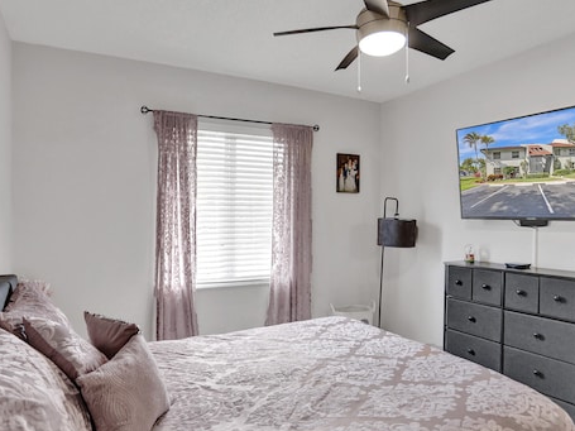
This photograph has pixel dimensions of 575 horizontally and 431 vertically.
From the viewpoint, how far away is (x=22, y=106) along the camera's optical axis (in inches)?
120

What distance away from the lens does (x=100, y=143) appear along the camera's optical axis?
329cm

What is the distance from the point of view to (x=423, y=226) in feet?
13.7

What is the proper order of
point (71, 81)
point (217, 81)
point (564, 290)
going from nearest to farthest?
point (564, 290), point (71, 81), point (217, 81)

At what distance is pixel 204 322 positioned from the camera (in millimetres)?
3674

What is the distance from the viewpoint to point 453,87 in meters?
3.88

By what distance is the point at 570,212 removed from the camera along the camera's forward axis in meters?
2.92

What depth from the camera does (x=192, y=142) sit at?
355 cm

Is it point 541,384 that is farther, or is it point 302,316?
point 302,316

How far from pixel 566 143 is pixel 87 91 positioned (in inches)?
140

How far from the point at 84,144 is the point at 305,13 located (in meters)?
1.98

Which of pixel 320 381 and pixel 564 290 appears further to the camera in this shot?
pixel 564 290

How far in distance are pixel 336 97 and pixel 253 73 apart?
1063 millimetres

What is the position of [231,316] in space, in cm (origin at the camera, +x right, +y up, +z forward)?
(-52, -95, 381)

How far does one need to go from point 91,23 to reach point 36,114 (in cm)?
86

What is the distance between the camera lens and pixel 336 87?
13.7 feet

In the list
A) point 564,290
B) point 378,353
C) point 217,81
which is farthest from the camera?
point 217,81

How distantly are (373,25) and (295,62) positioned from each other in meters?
1.51

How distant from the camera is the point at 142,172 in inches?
135

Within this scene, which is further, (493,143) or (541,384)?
(493,143)

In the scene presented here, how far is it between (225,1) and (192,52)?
849mm

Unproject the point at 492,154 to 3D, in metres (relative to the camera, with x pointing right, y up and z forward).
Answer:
(1.63, 0.48, 3.38)

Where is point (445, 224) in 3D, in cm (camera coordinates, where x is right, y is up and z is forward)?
(149, -9, 396)
